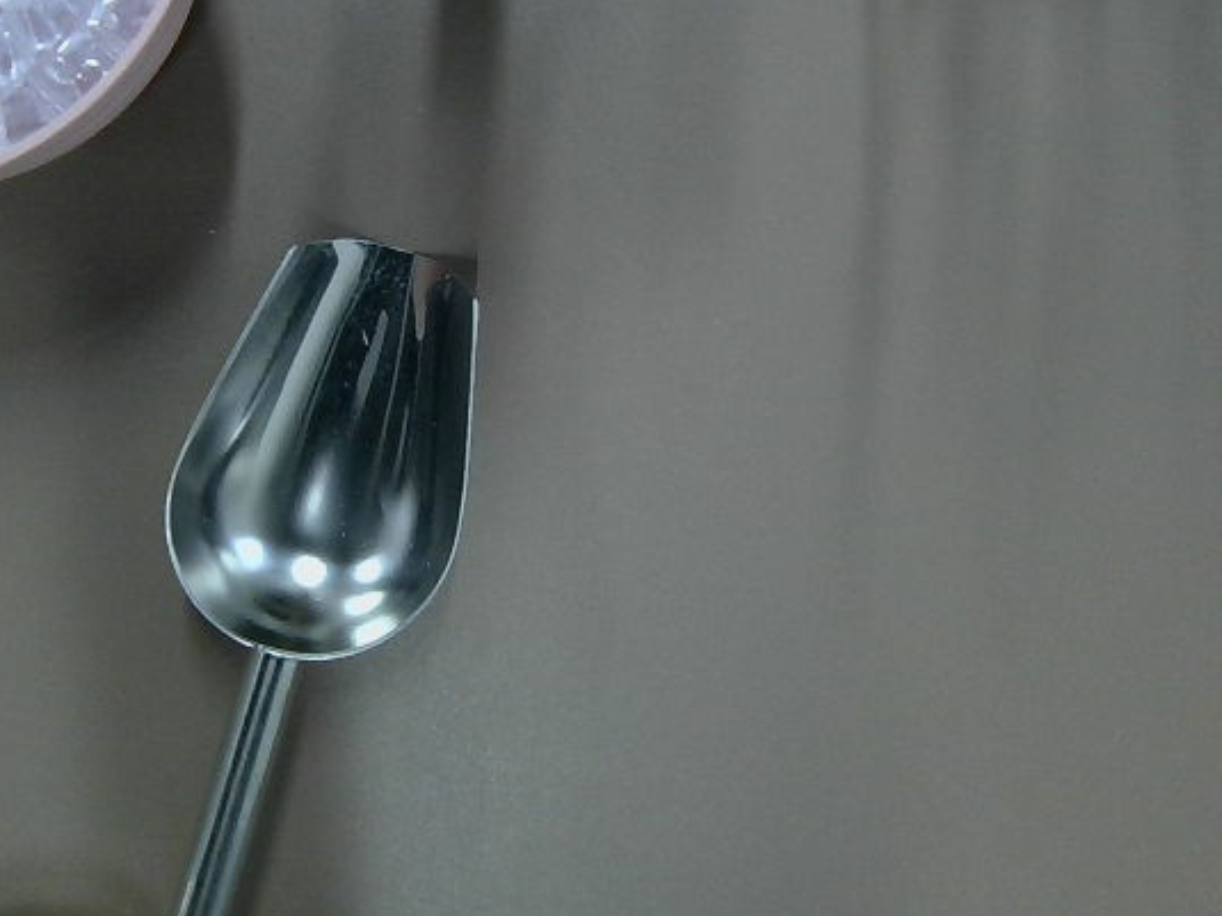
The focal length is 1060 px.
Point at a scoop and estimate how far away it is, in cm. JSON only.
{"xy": [316, 492], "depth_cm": 34.1}
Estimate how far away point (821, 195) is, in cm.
37.8
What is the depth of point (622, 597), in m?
0.376
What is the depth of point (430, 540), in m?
0.355
